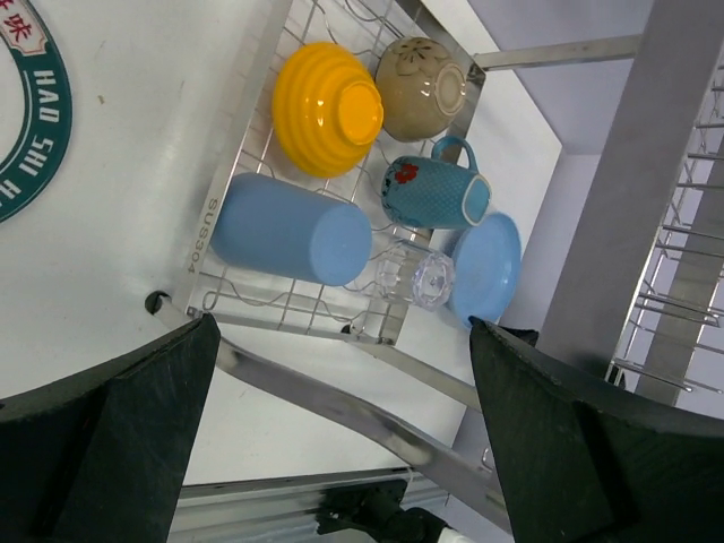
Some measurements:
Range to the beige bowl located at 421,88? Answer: approx. 446 millimetres
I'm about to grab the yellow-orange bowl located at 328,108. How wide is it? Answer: approx. 109 millimetres
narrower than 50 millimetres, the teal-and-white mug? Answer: no
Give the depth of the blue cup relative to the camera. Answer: approx. 309 millimetres
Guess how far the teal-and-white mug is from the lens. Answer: approx. 465 millimetres
